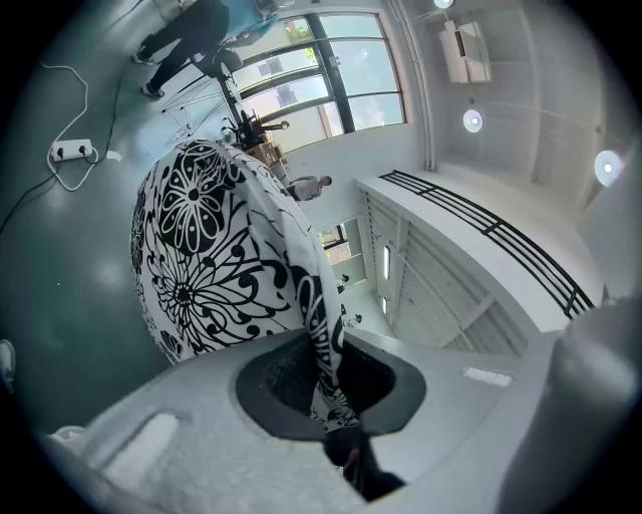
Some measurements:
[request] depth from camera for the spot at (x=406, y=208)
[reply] Around 215.4 cm
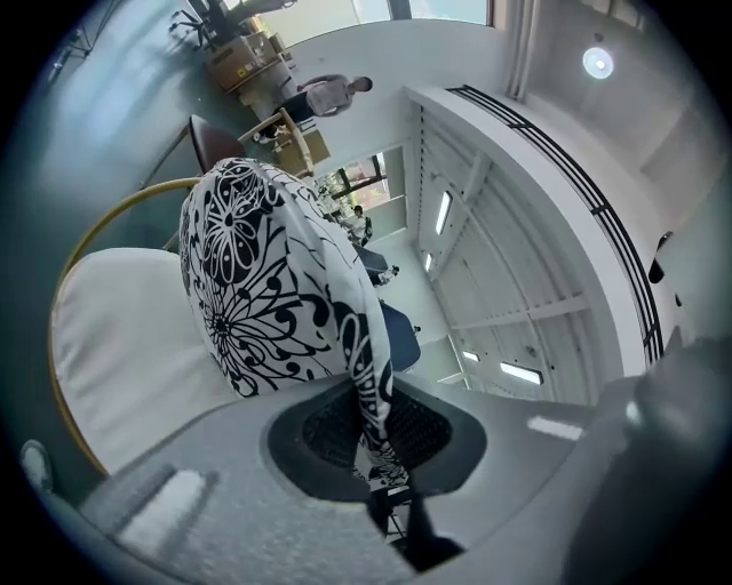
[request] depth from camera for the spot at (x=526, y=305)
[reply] Around 191.1 cm
